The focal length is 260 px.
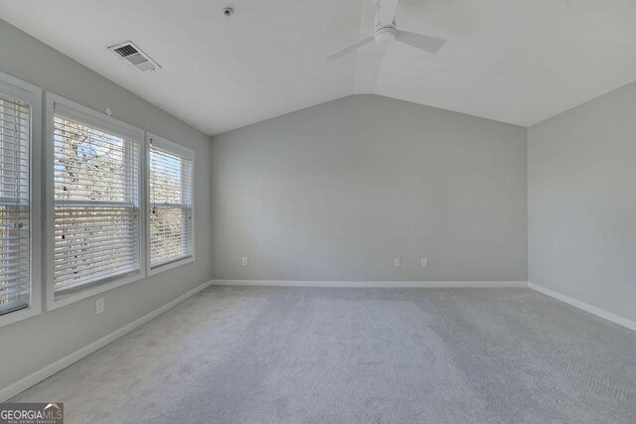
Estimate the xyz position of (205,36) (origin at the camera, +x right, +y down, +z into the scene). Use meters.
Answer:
(-0.94, -1.46, 2.16)

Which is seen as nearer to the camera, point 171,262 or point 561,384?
point 561,384

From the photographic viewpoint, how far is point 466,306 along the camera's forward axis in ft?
10.6

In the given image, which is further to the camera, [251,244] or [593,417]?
[251,244]

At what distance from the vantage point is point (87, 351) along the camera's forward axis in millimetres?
2152

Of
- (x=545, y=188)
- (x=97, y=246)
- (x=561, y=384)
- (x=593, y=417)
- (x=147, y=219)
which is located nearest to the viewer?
(x=593, y=417)

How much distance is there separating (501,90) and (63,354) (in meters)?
5.07

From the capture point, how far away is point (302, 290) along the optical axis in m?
3.87

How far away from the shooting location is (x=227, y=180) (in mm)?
4215

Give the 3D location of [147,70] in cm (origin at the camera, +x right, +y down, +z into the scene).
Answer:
(-156, -130, 238)

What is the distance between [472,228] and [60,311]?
190 inches

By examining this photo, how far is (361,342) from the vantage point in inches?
93.4

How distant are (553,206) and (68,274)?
5.40 meters

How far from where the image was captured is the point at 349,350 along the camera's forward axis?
223 centimetres

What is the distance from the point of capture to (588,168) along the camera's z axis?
9.99 feet

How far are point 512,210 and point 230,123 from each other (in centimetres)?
452

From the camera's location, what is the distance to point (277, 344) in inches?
92.0

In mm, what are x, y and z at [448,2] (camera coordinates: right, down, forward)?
(1051, -1686, 2088)

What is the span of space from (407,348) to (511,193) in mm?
3167

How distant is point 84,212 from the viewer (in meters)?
2.18

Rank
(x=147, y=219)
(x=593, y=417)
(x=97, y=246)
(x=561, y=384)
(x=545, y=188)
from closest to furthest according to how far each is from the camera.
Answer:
(x=593, y=417) < (x=561, y=384) < (x=97, y=246) < (x=147, y=219) < (x=545, y=188)

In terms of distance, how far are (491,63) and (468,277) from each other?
2.93m

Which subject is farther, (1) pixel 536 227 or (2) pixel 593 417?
(1) pixel 536 227
